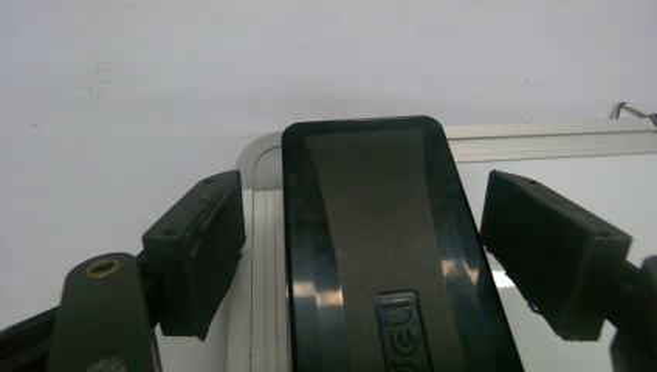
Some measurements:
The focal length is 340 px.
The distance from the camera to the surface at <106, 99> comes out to 6.0in.
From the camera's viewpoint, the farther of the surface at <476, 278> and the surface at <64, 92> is the surface at <64, 92>.
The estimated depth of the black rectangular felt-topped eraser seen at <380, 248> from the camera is 3.2in.
